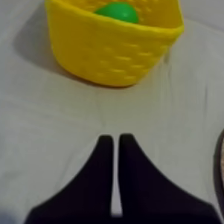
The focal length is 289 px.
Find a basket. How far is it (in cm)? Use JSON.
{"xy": [108, 51], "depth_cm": 36.9}
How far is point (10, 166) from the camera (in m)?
0.297
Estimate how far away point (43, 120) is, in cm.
35.7
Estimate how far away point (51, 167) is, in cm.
31.1
